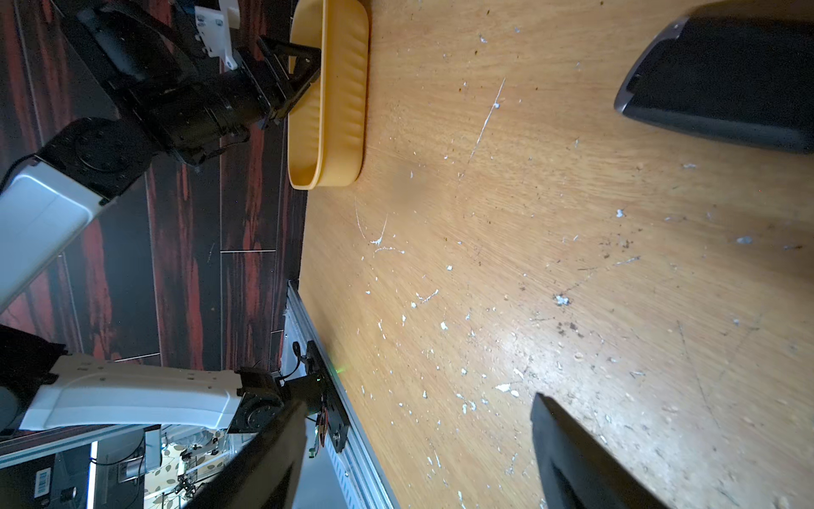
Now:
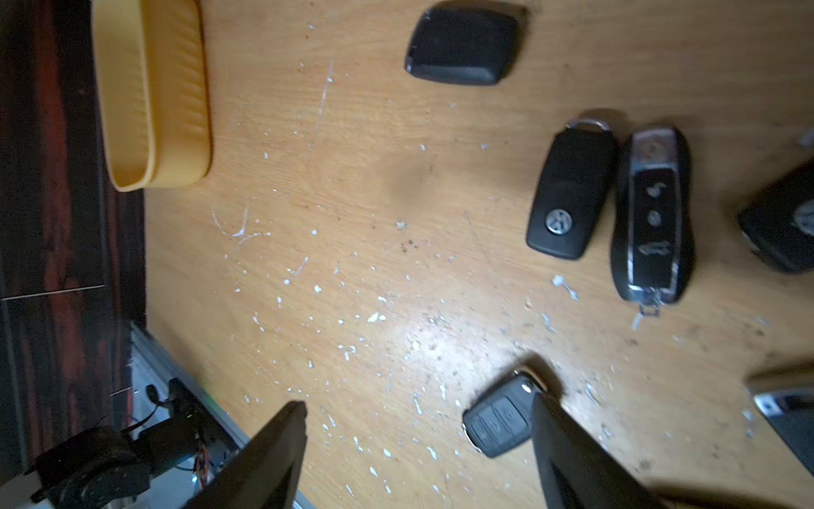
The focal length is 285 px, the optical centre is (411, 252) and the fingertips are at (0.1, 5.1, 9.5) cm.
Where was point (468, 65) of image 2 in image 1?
[754, 122]
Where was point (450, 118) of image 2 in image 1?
[679, 183]
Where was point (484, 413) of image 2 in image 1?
out of view
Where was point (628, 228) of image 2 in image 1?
out of view
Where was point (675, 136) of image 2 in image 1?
out of view
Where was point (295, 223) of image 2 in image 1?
[430, 252]
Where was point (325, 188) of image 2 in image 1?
[469, 226]
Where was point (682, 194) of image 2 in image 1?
out of view
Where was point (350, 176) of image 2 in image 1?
[502, 222]
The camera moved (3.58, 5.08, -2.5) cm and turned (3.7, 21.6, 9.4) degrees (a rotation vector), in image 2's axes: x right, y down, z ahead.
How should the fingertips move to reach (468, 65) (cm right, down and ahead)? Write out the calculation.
Match in image 1: (754, 122)
Lens distortion: small
With the camera's turn undone = (754, 122) rotated by (-3.7, -21.6, -9.4) degrees = (547, 143)
Shift in x = 547 - 468 = 79 px
Pixels from centre = 547 - 411 = 136 px
Depth = (focal length × move right - pixels from centre × move ahead) / shift = (285 × 3.58 - 136 × (-2.5)) / 79 = (1020.3 - (-340)) / 79 = 1360.3 / 79 = 17.2 cm
Right of the camera ≈ 3.4 cm
Down from the camera ≈ -10.5 cm
From the fingertips = (right, down, depth) - fingertips = (3.4, -10.5, 17.2) - (0.1, 5.1, 9.5) = (3.3, -15.6, 7.7) cm
Is that point where the fingertips would close? no
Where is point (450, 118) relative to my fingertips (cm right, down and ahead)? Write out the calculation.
Match in image 1: (679, 183)
Lens distortion: small, but non-square pixels can throw off triangulation
Depth ≈ 19.8 cm
Right of the camera ≈ 2.7 cm
Down from the camera ≈ -8.7 cm
From the fingertips = (right, down, depth) - fingertips = (2.7, -8.7, 19.8) - (0.1, 5.1, 9.5) = (2.6, -13.8, 10.3) cm
Is that point where the fingertips would close? no
